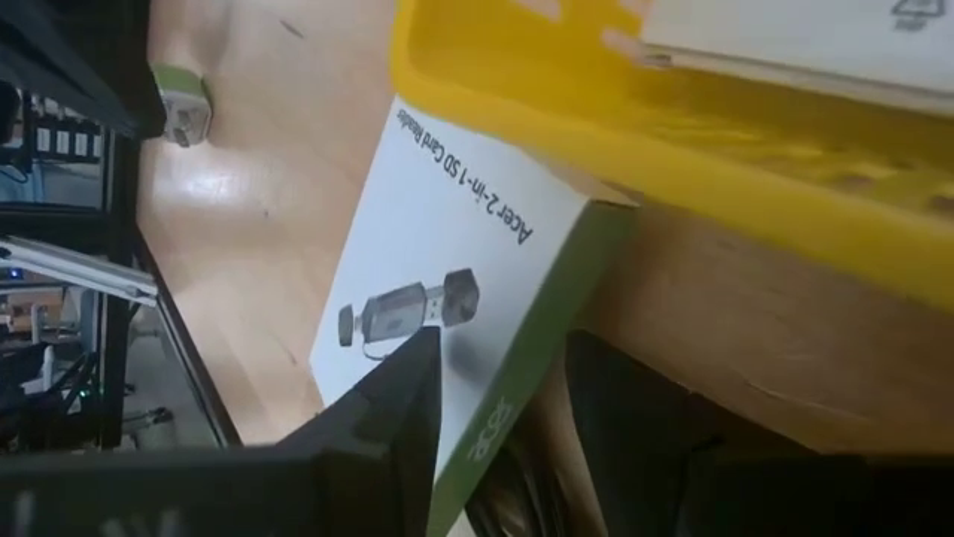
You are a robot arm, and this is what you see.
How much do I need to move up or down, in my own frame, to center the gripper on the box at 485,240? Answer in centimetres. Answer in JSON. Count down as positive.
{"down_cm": -2.6}
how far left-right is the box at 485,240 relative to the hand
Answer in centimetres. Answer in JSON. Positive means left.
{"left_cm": 0.9}
